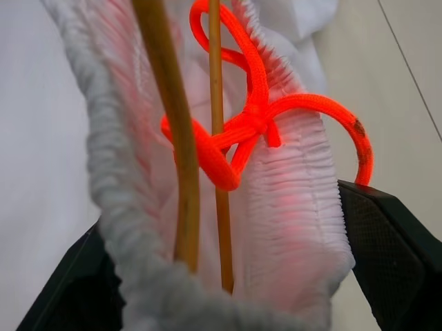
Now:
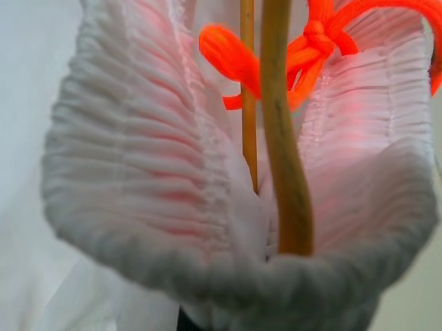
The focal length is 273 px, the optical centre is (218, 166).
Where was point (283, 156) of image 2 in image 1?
moved
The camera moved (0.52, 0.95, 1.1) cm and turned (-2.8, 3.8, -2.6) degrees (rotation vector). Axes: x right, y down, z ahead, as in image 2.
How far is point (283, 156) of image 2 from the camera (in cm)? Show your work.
In image 1: it moved, so can't triangulate
Depth by eye ~ 9.1 cm
